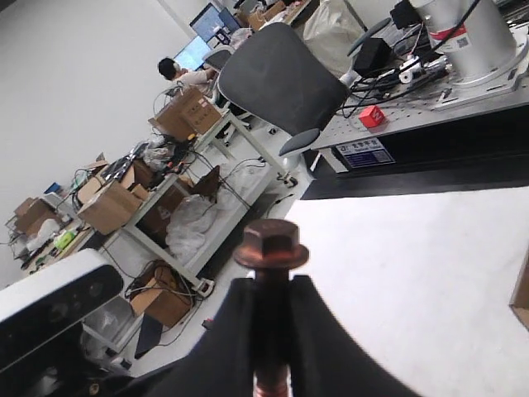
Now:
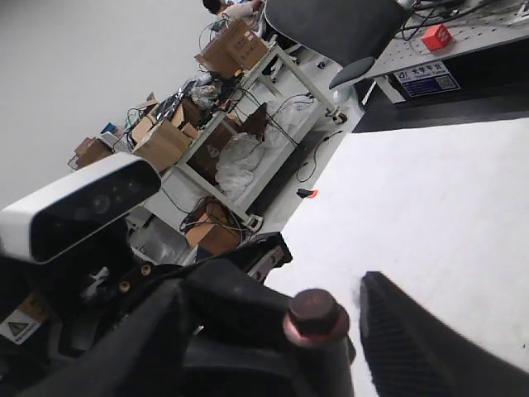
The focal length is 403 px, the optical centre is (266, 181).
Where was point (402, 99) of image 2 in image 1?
[345, 169]
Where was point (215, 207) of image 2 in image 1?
[164, 271]
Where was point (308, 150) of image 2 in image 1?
[261, 212]
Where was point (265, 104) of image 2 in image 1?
[218, 167]
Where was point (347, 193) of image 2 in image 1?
hidden
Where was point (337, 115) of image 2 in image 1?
[288, 179]
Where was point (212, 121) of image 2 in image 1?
[164, 182]
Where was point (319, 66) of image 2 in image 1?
[270, 132]
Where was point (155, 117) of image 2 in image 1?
[104, 178]
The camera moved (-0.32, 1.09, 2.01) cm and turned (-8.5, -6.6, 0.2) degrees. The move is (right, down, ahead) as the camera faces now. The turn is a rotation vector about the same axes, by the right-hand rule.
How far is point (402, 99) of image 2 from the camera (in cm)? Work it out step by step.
In image 1: (345, 169)
Lens distortion: small
Without the rotation = (345, 169) rotated by (8.5, 6.6, -0.2) degrees = (396, 107)
Parallax in y = 107 - 99 = 8 px, too small to triangulate
Depth: about 78.1 cm
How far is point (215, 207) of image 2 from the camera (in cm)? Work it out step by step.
In image 1: (164, 271)
Lens distortion: small
Without the rotation = (164, 271) rotated by (8.5, 6.6, -0.2) degrees = (214, 209)
Parallax in y = 209 - 207 = 2 px, too small to triangulate
Depth: about 244.8 cm
